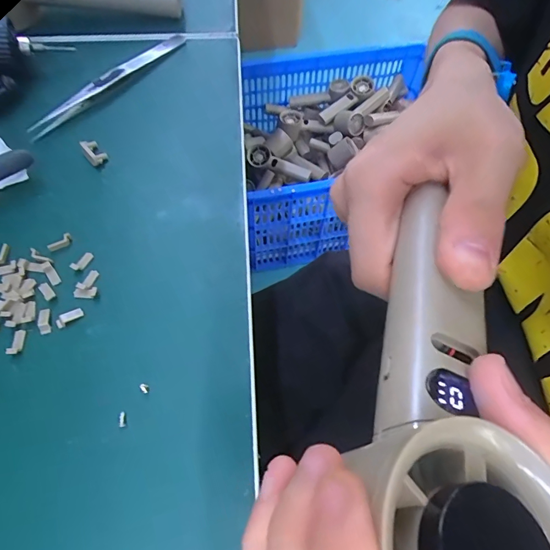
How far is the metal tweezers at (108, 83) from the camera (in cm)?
26.1
